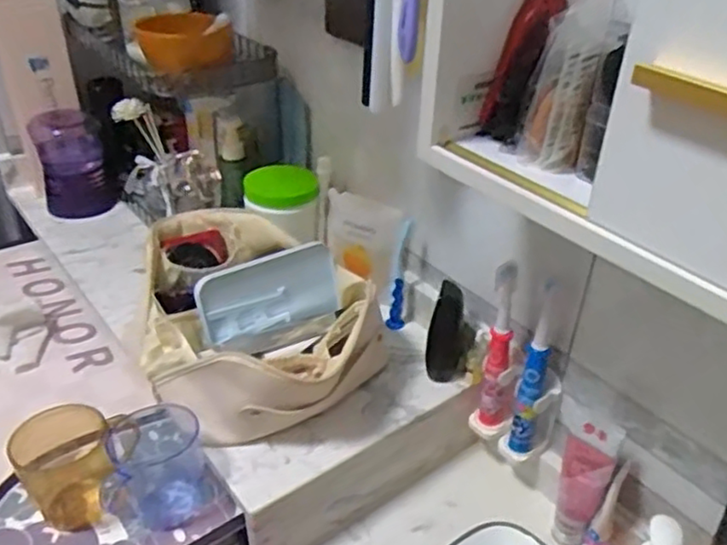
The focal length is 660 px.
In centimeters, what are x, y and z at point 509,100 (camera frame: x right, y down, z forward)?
(10.7, -12.7, 47.5)

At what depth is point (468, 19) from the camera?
1.510 ft

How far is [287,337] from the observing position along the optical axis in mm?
690

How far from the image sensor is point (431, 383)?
696 millimetres

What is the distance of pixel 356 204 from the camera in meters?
0.76

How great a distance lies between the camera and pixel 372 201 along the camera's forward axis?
749 millimetres

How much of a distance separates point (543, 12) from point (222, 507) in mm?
490

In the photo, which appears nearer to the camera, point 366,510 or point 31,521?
point 31,521

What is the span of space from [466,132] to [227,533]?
1.286 ft

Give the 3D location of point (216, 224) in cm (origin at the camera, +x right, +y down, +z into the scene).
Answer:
(-16.6, -5.5, 77.9)

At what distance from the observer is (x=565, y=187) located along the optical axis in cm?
46.1

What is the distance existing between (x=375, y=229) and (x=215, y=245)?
0.611ft

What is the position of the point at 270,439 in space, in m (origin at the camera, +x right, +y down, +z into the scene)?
(-0.085, 0.156, 0.625)

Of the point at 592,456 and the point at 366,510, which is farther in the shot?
the point at 366,510

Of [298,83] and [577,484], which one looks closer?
[577,484]

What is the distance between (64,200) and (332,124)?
0.38m

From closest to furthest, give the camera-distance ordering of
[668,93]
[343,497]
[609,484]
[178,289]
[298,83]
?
1. [668,93]
2. [609,484]
3. [343,497]
4. [178,289]
5. [298,83]

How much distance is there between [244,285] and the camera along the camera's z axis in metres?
0.68

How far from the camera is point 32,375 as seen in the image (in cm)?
72.6

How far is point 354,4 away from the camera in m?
0.70

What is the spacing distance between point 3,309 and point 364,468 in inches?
16.70

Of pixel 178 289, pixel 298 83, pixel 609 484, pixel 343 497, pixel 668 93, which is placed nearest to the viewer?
pixel 668 93

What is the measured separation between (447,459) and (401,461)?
0.07 metres
